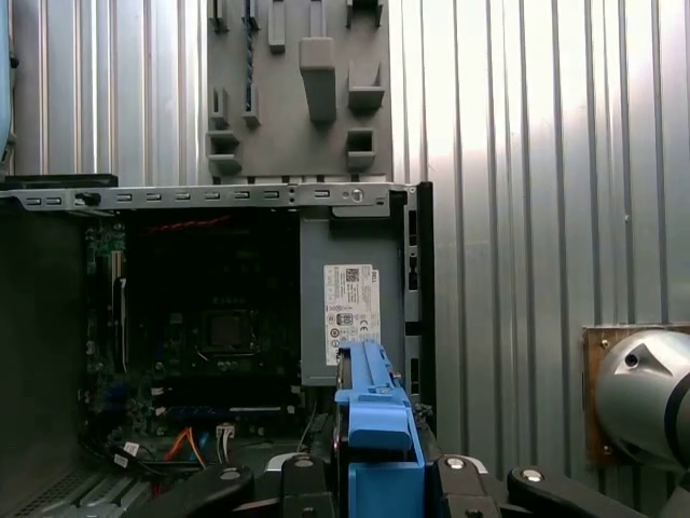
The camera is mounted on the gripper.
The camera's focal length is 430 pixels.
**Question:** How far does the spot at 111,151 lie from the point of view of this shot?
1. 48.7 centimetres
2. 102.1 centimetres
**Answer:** 1

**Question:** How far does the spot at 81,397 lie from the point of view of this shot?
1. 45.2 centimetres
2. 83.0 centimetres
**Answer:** 1

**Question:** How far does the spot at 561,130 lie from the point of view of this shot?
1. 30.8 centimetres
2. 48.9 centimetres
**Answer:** 2

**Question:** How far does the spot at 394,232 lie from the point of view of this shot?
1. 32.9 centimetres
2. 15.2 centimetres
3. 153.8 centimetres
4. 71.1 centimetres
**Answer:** 1

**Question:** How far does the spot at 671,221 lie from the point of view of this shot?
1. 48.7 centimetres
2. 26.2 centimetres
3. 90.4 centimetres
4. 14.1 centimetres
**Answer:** 1

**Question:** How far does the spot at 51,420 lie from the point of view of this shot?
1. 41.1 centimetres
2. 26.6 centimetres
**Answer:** 1

